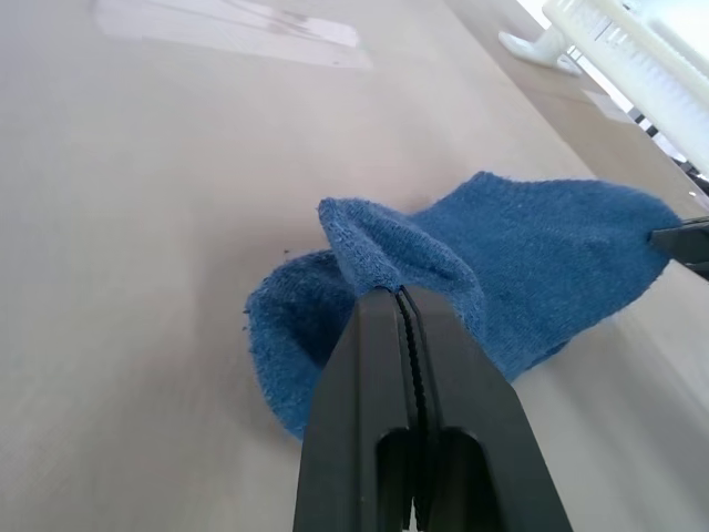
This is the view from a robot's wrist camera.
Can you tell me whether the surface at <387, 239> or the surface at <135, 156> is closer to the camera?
the surface at <387, 239>
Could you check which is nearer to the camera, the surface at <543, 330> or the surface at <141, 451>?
the surface at <141, 451>
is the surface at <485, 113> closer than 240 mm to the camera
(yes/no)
no
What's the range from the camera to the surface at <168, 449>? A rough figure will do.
about 102 mm
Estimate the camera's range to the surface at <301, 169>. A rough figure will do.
about 188 mm
